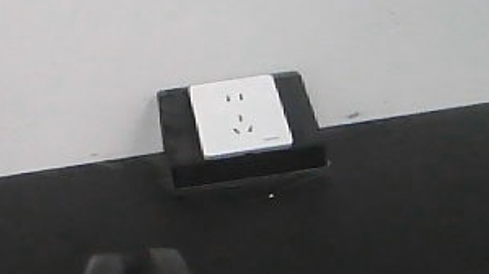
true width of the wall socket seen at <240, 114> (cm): 8.7
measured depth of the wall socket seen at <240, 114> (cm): 76.8
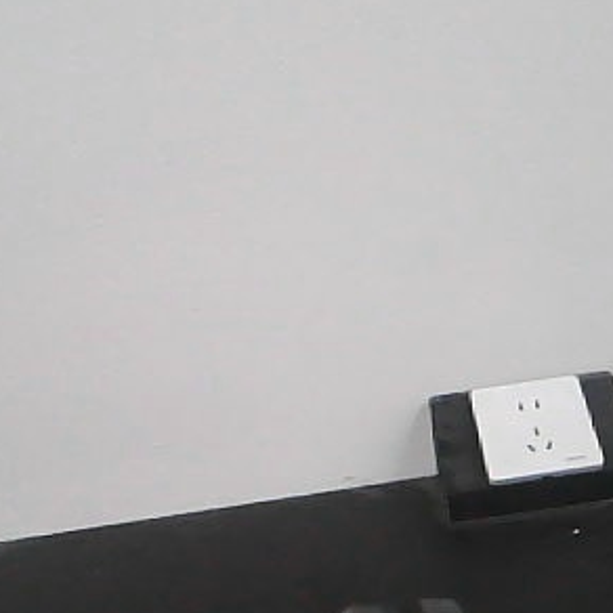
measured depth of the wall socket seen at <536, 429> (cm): 76.7
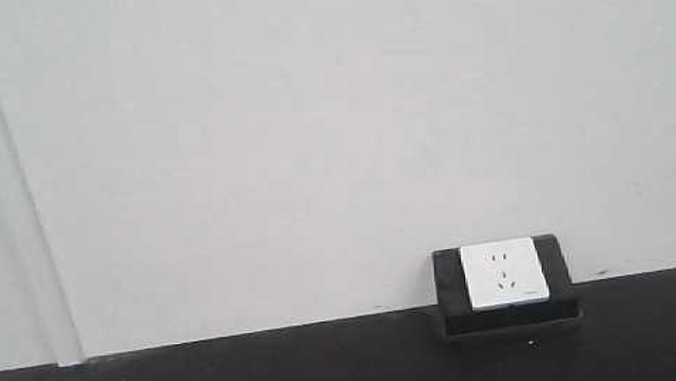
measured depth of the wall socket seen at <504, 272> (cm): 76.9
